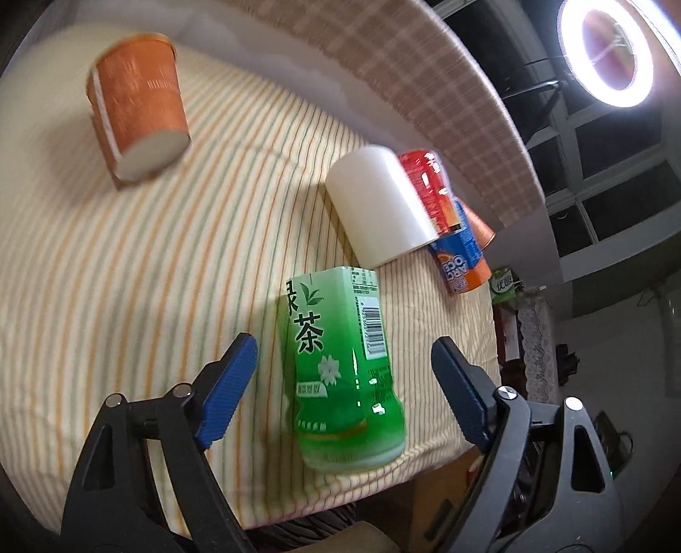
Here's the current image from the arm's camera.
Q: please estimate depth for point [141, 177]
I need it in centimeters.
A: 12.1cm.
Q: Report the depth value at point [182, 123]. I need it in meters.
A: 0.114m.
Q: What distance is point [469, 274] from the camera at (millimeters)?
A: 315mm.
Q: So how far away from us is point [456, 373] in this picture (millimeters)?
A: 84mm.
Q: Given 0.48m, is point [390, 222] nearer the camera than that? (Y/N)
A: Y.
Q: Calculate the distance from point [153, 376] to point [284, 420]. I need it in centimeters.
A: 8.6cm.
